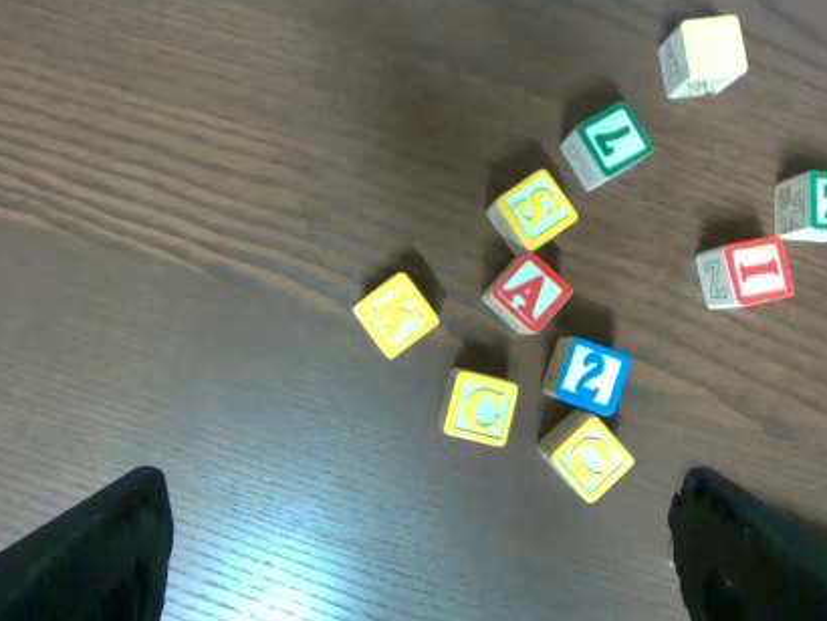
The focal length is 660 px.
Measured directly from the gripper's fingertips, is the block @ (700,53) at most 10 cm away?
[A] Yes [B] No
B
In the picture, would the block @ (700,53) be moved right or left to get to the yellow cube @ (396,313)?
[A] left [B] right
A
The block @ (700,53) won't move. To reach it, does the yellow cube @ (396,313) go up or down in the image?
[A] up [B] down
A
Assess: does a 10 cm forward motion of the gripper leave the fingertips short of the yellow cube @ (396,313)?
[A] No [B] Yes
B
